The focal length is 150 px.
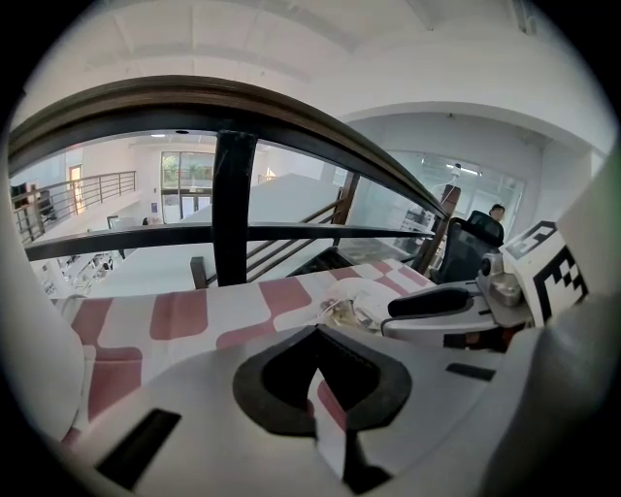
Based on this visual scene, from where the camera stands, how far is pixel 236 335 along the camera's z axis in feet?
0.433

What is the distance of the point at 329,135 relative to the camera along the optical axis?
0.726ft

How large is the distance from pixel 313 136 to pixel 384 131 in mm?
3141

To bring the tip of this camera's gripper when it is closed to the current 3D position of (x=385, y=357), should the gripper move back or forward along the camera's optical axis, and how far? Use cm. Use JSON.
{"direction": "back", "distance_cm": 5.7}

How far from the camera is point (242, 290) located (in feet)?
0.627

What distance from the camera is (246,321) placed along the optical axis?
0.150 m

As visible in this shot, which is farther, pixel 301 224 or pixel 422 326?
pixel 301 224

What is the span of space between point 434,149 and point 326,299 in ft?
12.260

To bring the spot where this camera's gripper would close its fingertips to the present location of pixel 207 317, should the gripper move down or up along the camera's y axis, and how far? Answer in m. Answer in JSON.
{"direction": "down", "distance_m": 0.023}

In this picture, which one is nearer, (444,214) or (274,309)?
(274,309)

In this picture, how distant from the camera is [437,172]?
254.4 centimetres

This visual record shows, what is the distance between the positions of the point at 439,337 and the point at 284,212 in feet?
6.390

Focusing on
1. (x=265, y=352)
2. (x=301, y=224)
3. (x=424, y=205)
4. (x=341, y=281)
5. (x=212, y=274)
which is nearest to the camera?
(x=265, y=352)

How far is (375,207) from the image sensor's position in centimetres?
373.3

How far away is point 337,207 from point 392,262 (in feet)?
6.752

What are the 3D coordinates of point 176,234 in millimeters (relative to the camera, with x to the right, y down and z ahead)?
(-221, -27, 186)

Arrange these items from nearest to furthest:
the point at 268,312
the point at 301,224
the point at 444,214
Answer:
1. the point at 268,312
2. the point at 301,224
3. the point at 444,214

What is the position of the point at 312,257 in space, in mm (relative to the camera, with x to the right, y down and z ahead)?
(-3, 106, 2401)

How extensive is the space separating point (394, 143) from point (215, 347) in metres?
3.975

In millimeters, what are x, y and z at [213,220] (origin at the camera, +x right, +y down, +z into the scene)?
(-162, -50, 211)

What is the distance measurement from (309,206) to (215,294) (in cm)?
199.9

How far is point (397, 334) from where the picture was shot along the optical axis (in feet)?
0.384

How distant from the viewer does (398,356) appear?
5.3cm

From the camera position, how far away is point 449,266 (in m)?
0.771

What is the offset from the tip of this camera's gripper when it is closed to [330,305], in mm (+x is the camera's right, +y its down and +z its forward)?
(13, 14, 66)

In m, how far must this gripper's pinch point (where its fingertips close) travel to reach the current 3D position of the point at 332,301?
0.074
